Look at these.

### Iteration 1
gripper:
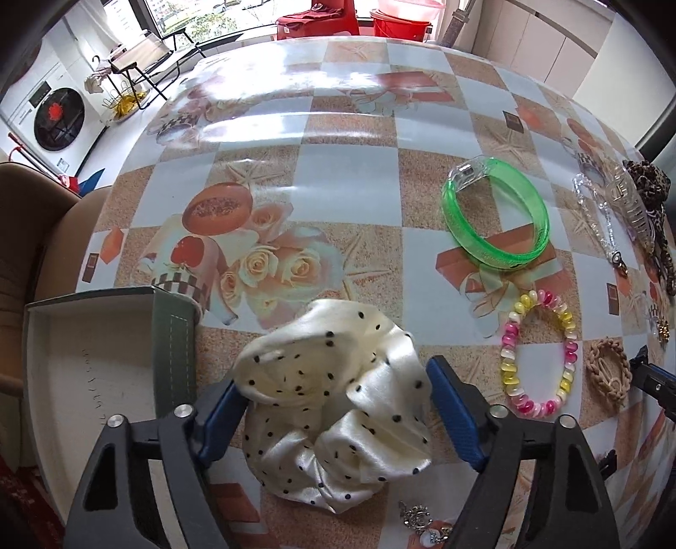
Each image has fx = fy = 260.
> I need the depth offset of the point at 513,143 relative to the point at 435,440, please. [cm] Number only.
5.0
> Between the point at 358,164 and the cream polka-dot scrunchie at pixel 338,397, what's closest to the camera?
cream polka-dot scrunchie at pixel 338,397
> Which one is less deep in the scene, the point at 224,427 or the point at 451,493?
point at 224,427
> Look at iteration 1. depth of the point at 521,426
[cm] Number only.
6.0

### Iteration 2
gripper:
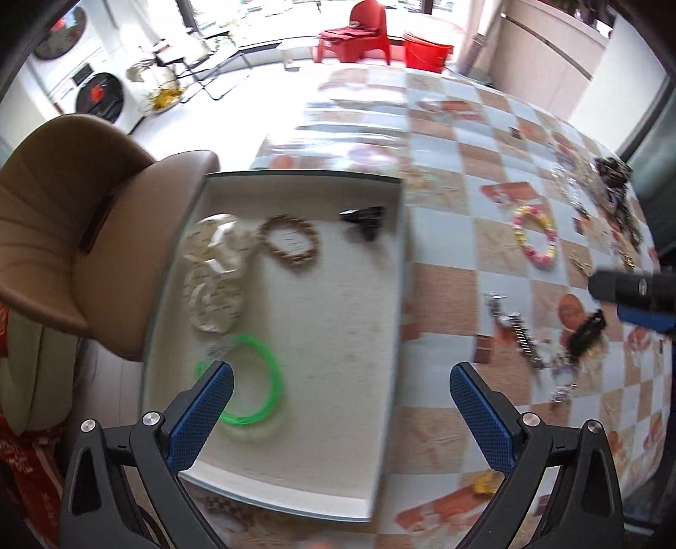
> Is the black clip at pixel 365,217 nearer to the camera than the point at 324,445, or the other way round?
point at 324,445
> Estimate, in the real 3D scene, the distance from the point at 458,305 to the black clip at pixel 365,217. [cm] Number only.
11.5
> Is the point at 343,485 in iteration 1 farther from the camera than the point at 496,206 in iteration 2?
no
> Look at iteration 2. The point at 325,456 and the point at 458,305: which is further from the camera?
point at 458,305

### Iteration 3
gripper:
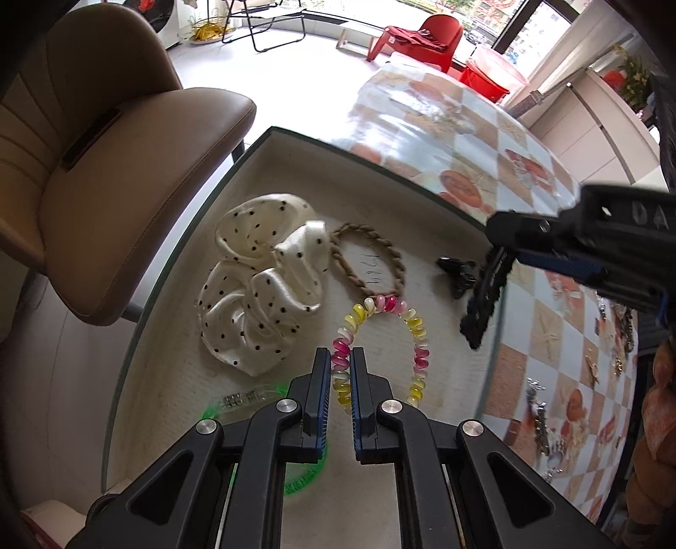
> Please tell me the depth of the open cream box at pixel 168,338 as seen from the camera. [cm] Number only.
13.4
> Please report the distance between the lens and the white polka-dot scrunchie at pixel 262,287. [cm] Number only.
11.6
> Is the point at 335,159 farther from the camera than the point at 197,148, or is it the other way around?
point at 197,148
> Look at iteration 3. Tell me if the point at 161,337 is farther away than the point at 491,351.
no
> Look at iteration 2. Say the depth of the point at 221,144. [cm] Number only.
109.7
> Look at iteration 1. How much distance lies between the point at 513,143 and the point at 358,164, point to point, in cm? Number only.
14.0
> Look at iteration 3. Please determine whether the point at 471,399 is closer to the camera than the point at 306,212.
no
